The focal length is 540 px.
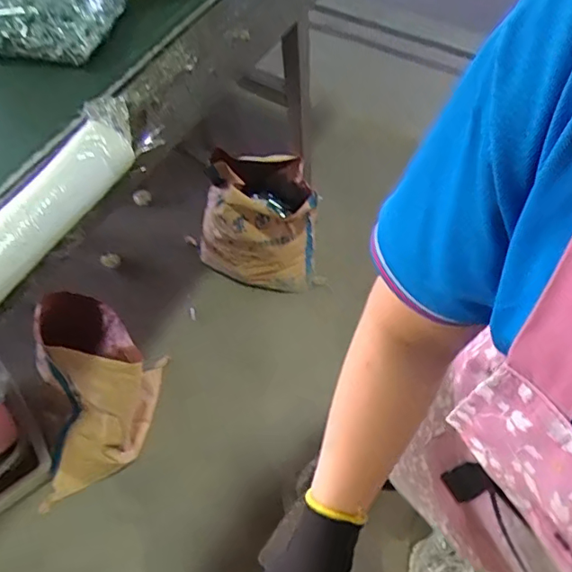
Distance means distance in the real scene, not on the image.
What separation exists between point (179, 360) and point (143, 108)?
880 millimetres

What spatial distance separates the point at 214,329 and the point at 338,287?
0.380 metres

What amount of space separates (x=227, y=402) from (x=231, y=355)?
12.9 cm

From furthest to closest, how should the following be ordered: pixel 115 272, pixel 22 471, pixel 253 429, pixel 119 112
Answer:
pixel 115 272, pixel 253 429, pixel 22 471, pixel 119 112

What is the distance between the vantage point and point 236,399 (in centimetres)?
148.4

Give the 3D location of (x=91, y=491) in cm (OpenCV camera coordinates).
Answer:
(-48.1, 50.8, 132.5)

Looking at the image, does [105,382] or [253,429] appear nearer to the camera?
[105,382]

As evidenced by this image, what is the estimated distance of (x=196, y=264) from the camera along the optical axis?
1.910 m

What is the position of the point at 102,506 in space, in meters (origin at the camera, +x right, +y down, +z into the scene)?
(-0.458, 0.550, 1.335)

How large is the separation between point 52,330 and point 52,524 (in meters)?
0.471

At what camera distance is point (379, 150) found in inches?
73.40

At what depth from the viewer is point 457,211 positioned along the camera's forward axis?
27.2 centimetres

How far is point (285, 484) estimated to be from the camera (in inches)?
60.04

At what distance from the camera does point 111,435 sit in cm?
120.0

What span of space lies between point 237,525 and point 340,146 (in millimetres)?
1082

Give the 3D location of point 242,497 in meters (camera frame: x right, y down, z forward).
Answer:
(-0.120, 0.582, 1.475)

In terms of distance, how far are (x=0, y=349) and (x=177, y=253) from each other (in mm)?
720

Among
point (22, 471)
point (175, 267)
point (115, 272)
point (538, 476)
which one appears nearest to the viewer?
point (538, 476)

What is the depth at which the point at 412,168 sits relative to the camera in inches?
12.88

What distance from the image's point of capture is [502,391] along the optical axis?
0.246 m

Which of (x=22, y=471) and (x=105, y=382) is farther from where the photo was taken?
(x=22, y=471)

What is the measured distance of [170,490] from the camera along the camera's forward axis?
1402mm

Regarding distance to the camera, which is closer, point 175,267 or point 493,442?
point 493,442
